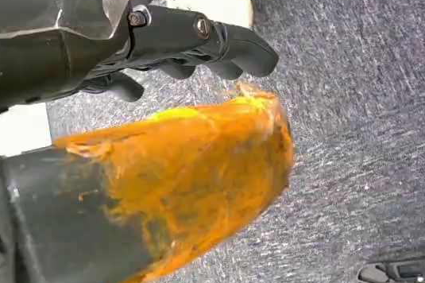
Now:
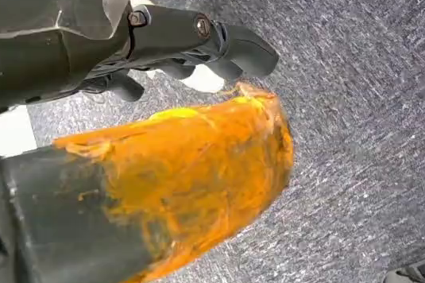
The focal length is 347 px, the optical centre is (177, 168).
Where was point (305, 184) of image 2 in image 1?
[309, 162]
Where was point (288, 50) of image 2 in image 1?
[327, 17]
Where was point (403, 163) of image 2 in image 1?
[414, 164]
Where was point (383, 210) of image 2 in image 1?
[379, 205]
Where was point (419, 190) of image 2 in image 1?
[422, 194]
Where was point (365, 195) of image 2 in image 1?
[366, 187]
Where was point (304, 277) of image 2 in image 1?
[285, 250]
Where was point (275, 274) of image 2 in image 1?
[257, 241]
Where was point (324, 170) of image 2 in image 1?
[331, 153]
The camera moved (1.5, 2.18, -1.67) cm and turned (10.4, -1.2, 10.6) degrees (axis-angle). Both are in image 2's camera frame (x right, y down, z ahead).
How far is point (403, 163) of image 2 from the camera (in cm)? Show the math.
Same point in image 1: (414, 164)
Lens distortion: small
Corrected for the turn = (414, 164) rotated by (-10.4, 1.2, -10.6) degrees = (426, 182)
Disparity in x = 426 - 403 = 23 px
Pixels from centre = 426 - 177 = 249 px
Depth = (focal length * move right - pixels from centre * move ahead) / disparity = (347 * 1.5 - 249 * (-1.67)) / 23 = (520.5 - (-415.83)) / 23 = 936.33 / 23 = 40.7 cm
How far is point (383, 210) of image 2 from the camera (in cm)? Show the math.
Same point in image 1: (379, 205)
Lens distortion: small
Corrected for the turn = (379, 205) rotated by (-10.4, 1.2, -10.6) degrees = (404, 230)
Disparity in x = 404 - 383 = 21 px
Pixels from centre = 404 - 177 = 227 px
Depth = (focal length * move right - pixels from centre * move ahead) / disparity = (347 * 1.5 - 227 * (-1.67)) / 21 = (520.5 - (-379.09)) / 21 = 899.59 / 21 = 42.8 cm
